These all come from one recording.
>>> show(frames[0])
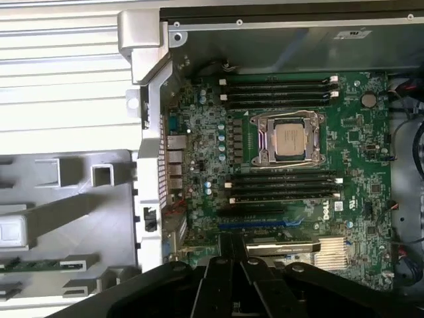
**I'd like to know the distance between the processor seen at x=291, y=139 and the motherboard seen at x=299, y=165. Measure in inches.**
About 1.5 inches.

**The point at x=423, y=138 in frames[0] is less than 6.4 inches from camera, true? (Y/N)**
N.

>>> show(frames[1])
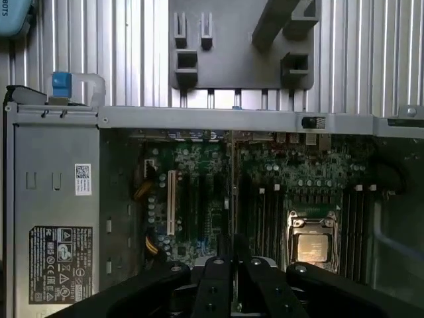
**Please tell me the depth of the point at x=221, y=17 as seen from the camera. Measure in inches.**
About 14.3 inches.

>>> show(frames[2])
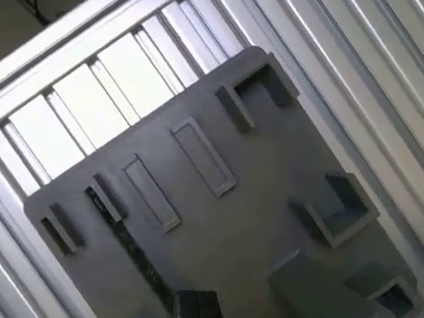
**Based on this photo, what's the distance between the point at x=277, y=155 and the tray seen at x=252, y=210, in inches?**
About 1.7 inches.

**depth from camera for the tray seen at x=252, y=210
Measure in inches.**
About 12.5 inches.

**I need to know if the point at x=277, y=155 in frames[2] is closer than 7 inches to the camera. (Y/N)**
N.

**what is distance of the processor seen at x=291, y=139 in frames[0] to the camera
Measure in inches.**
About 13.8 inches.

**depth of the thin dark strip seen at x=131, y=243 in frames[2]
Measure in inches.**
About 12.0 inches.

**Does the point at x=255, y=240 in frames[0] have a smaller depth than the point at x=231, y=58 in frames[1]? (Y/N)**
Y.

